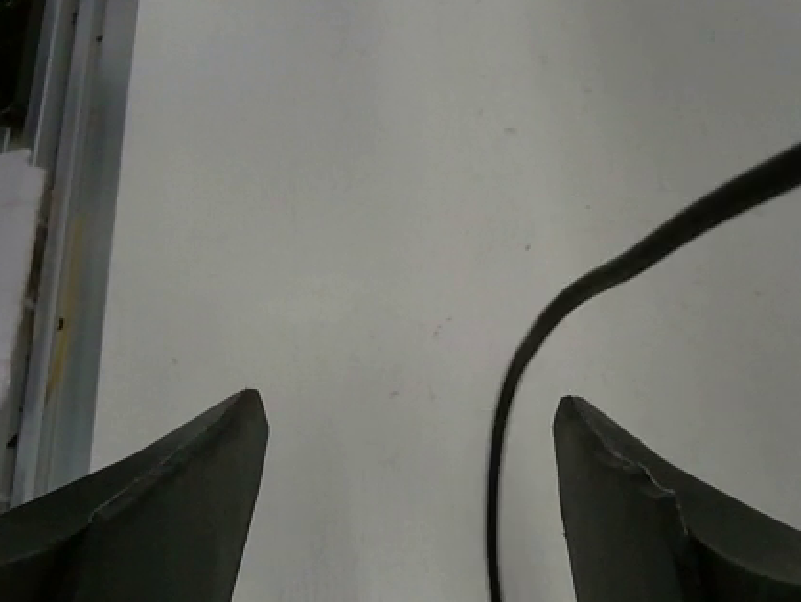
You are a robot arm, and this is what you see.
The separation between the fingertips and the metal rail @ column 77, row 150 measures 341 millimetres.
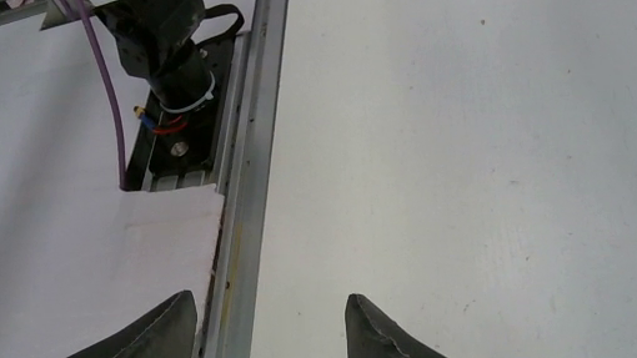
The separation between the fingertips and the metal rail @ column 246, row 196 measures 315 millimetres.
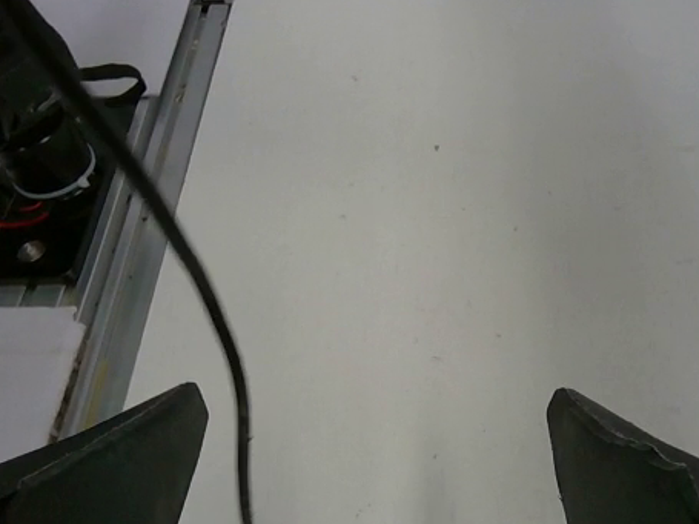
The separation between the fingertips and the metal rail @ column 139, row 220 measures 406 millimetres.
